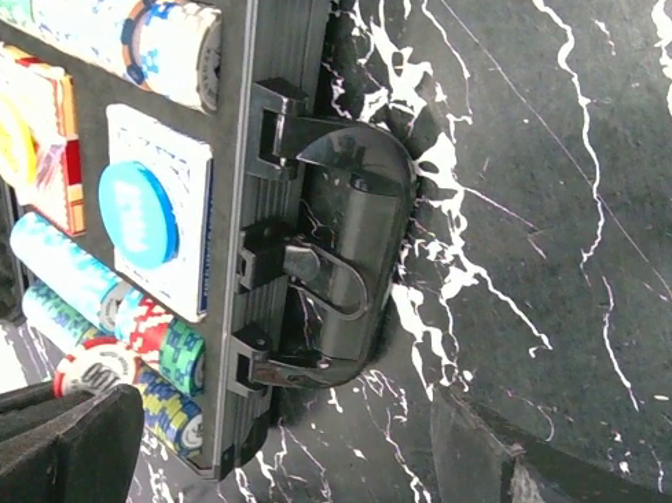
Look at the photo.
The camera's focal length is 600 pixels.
I need to move sideways to line up with the yellow disc at [7, 136], and the move is 155mm to the left.
The sideways correction needed to align the end effector with the blue disc at [132, 195] is 71mm to the left.
The remaining forward travel before the fingers are even with the blue disc at [132, 195] is 132mm.
The forward offset of the yellow disc at [7, 136] from the gripper's fingertips along the approach axis is 204mm.
